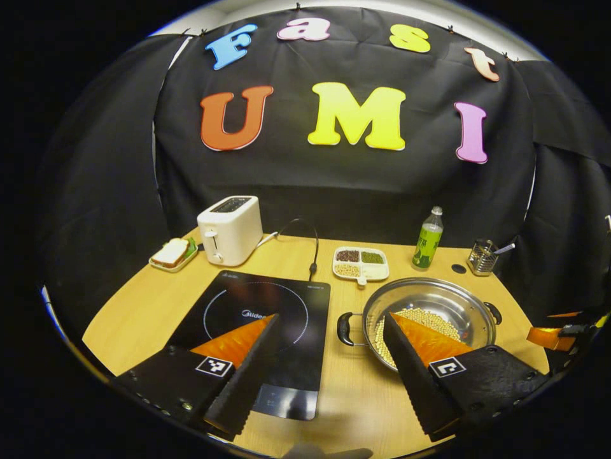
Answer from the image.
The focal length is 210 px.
nearer the camera, the spot at (286, 218) or the spot at (292, 329): the spot at (292, 329)
farther object (the spot at (316, 309) | the spot at (175, 180)): the spot at (175, 180)
the spot at (333, 171) camera range: 0.66 meters
real distance the spot at (292, 329) to the spot at (286, 218): 0.51 meters
measured depth of the spot at (329, 170): 0.66 meters
the spot at (364, 133) range from camera: 0.59 meters
